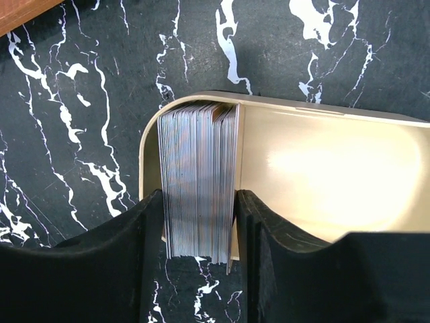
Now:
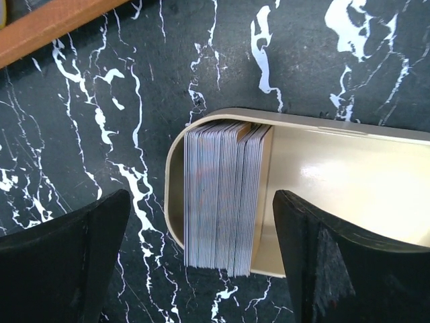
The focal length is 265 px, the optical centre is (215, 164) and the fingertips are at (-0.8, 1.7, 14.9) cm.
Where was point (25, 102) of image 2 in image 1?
out of view
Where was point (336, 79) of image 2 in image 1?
[304, 67]
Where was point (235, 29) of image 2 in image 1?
[200, 19]
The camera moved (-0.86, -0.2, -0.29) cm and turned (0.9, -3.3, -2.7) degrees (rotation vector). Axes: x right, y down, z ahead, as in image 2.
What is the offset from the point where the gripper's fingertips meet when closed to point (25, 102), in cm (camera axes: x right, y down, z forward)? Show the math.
In image 1: out of view, so can't triangulate
Estimated depth ≈ 21.0 cm
Right of the camera = (x - centre x) * depth / focal length = (25 - 215) * 21.0 / 265 = -15.1 cm
Down from the camera = (y - centre y) * depth / focal length = (102 - 164) * 21.0 / 265 = -4.9 cm
Offset = (right, down, depth) - fingertips = (-15.1, -4.9, 21.0) - (-0.8, 1.7, 14.9) = (-14.3, -6.6, 6.1) cm
Would the fingertips close on that exact spot? no
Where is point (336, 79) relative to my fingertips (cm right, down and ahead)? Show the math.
In image 1: (304, 67)
Lens distortion: small
Without the rotation = (304, 67) rotated by (-0.9, 3.3, 2.7) degrees = (325, 74)
Disparity in x = 325 - 336 = -11 px
Pixels from centre = 325 - 215 = 110 px
Depth = (focal length * move right - pixels from centre * move ahead) / disparity = (265 * (-0.86) - 110 * (-0.29)) / (-11) = (-227.9 - (-31.9)) / (-11) = -196 / (-11) = 17.8 cm
Right of the camera = (x - centre x) * depth / focal length = (336 - 215) * 17.8 / 265 = 8.1 cm
Down from the camera = (y - centre y) * depth / focal length = (79 - 164) * 17.8 / 265 = -5.7 cm
Offset = (right, down, depth) - fingertips = (8.1, -5.7, 17.8) - (-0.8, 1.7, 14.9) = (8.9, -7.4, 2.9) cm
Would the fingertips close on that exact spot? no
